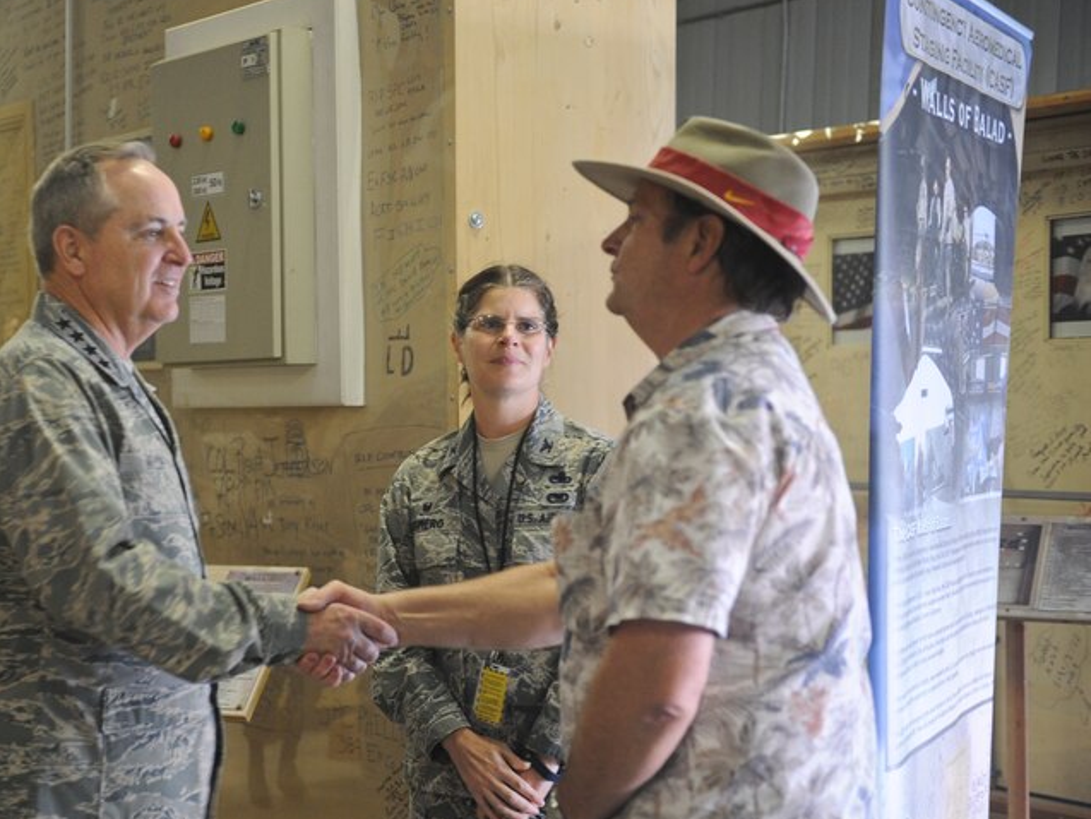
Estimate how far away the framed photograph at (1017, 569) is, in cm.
468.0
